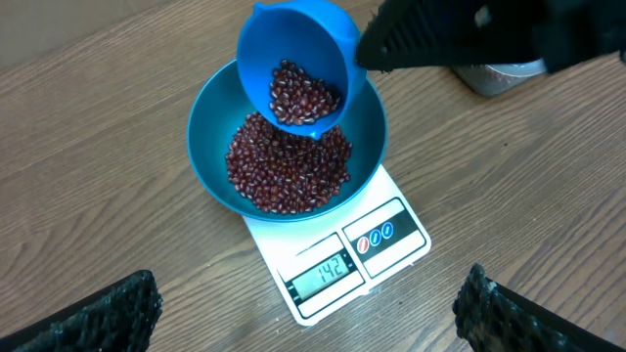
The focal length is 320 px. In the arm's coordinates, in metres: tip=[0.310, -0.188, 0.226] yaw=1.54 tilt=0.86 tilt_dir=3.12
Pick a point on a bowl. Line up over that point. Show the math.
Bowl: pixel (211, 147)
Where the gripper would land: (314, 304)
Error right in the picture ≈ -0.096 m
Error up in the picture ≈ 0.133 m
Picture right, in the arm's axes = (cos(yaw), sin(yaw)) = (cos(1.54), sin(1.54)) = (0.031, 1.000)
Picture up, in the arm's axes = (-sin(yaw), cos(yaw)) = (-1.000, 0.031)
Move = error right · picture right + error up · picture up = -0.096 · (0.031, 1.000) + 0.133 · (-1.000, 0.031) = (-0.136, -0.092) m
New position = tip + move = (0.310, -0.188) + (-0.136, -0.092) = (0.174, -0.280) m
Length of the move = √((-0.136)² + (-0.092)²) = 0.164 m
Lined up already (within 0.02 m)? 0.164 ≥ 0.02, so no
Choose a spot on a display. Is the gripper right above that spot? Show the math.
Display: pixel (321, 272)
Where the gripper would land: (314, 304)
Error right in the picture ≈ 0.007 m
Error up in the picture ≈ 0.028 m
Picture right, in the arm's axes = (cos(yaw), sin(yaw)) = (cos(1.54), sin(1.54)) = (0.031, 1.000)
Picture up, in the arm's axes = (-sin(yaw), cos(yaw)) = (-1.000, 0.031)
Move = error right · picture right + error up · picture up = 0.007 · (0.031, 1.000) + 0.028 · (-1.000, 0.031) = (-0.028, 0.008) m
New position = tip + move = (0.310, -0.188) + (-0.028, 0.008) = (0.282, -0.180) m
Length of the move = √((-0.028)² + 0.008²) = 0.029 m
Lined up (within 0.02 m)? 0.029 ≥ 0.02, so no
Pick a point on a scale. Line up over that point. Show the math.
Scale: pixel (392, 230)
Where the gripper would land: (314, 304)
Error right in the picture ≈ 0.078 m
Error up in the picture ≈ 0.068 m
Picture right, in the arm's axes = (cos(yaw), sin(yaw)) = (cos(1.54), sin(1.54)) = (0.031, 1.000)
Picture up, in the arm's axes = (-sin(yaw), cos(yaw)) = (-1.000, 0.031)
Move = error right · picture right + error up · picture up = 0.078 · (0.031, 1.000) + 0.068 · (-1.000, 0.031) = (-0.066, 0.080) m
New position = tip + move = (0.310, -0.188) + (-0.066, 0.080) = (0.244, -0.108) m
Length of the move = √((-0.066)² + 0.080²) = 0.104 m
Lined up already (within 0.02 m)? 0.104 ≥ 0.02, so no
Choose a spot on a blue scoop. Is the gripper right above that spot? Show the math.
Blue scoop: pixel (297, 67)
Where the gripper would land: (314, 304)
Error right in the picture ≈ -0.013 m
Error up in the picture ≈ 0.156 m
Picture right, in the arm's axes = (cos(yaw), sin(yaw)) = (cos(1.54), sin(1.54)) = (0.031, 1.000)
Picture up, in the arm's axes = (-sin(yaw), cos(yaw)) = (-1.000, 0.031)
Move = error right · picture right + error up · picture up = -0.013 · (0.031, 1.000) + 0.156 · (-1.000, 0.031) = (-0.156, -0.008) m
New position = tip + move = (0.310, -0.188) + (-0.156, -0.008) = (0.154, -0.196) m
Length of the move = √((-0.156)² + (-0.008)²) = 0.156 m
Lined up (within 0.02 m)? 0.156 ≥ 0.02, so no
